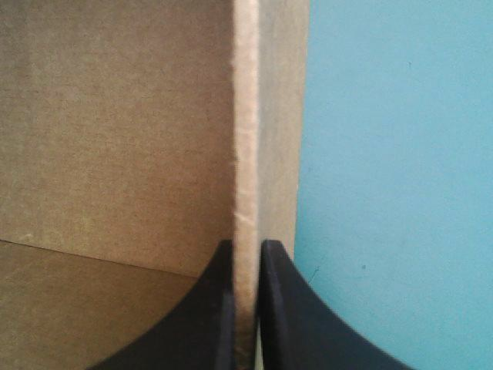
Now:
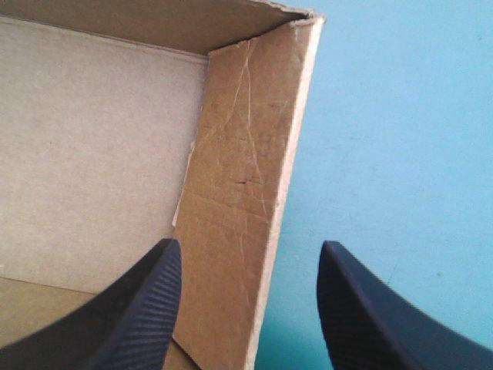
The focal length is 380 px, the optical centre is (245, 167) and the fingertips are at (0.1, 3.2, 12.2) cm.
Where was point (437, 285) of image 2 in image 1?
[361, 277]
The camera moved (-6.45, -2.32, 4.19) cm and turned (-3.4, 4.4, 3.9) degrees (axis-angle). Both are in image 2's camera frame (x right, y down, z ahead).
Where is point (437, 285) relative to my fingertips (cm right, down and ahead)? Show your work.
Same point in image 1: (361, 277)
Lens distortion: small
Without the rotation = (361, 277) rotated by (3.4, -4.4, -3.9) degrees = (335, 244)
Shift in x = 335 - 437 = -102 px
Pixels from centre = 335 - 245 = 90 px
Depth = (focal length * move right - pixels from centre * move ahead) / shift = (380 * (-6.45) - 90 * 4.19) / (-102) = (-2451 - 377.1) / (-102) = -2828.1 / (-102) = 27.7 cm
Right of the camera: about 13.8 cm
Down from the camera: about 8.5 cm
Offset = (right, down, depth) - fingertips = (13.8, 8.5, 27.7) - (0.1, 3.2, 12.2) = (13.7, 5.3, 15.5) cm
Would the fingertips close on that exact spot? no
